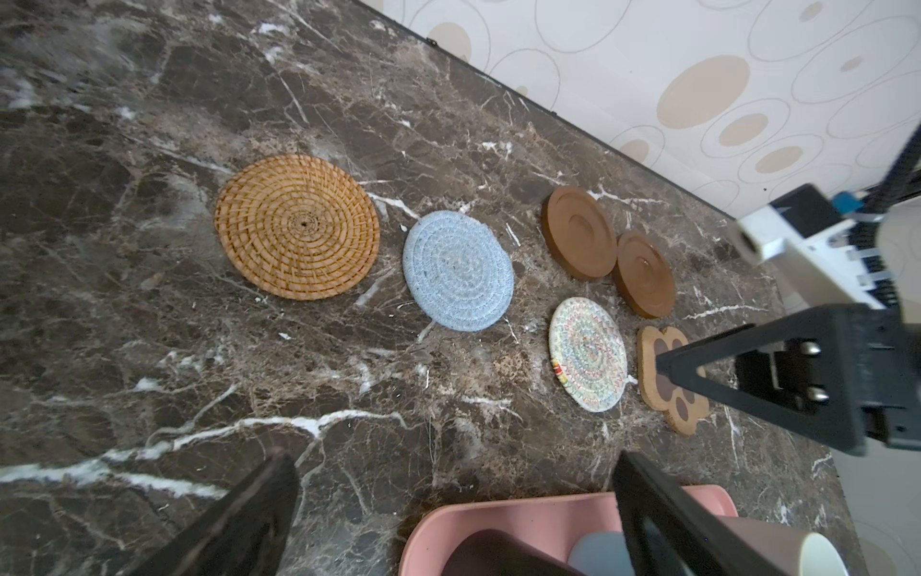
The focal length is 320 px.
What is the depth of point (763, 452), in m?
0.432
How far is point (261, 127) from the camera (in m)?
0.244
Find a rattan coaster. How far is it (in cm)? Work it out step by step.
Location: (295, 217)
Opposite edges: (255, 162), (342, 292)
Size in pixels = √((342 − 255)² + (292 − 162)²) = 156 px
Real size ≈ 10.5 cm
Distance from the camera = focal length × real size / size in pixels = 320 × 10.5 / 156 = 21.5 cm
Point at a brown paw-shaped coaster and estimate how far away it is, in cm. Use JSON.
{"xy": [686, 406], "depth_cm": 37.3}
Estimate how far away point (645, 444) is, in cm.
33.6
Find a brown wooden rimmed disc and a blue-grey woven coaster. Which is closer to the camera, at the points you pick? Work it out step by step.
Brown wooden rimmed disc: at (580, 236), depth ≈ 37.3 cm
Blue-grey woven coaster: at (458, 272), depth ≈ 28.0 cm
Comparison: 28.0 < 37.3
Answer: blue-grey woven coaster
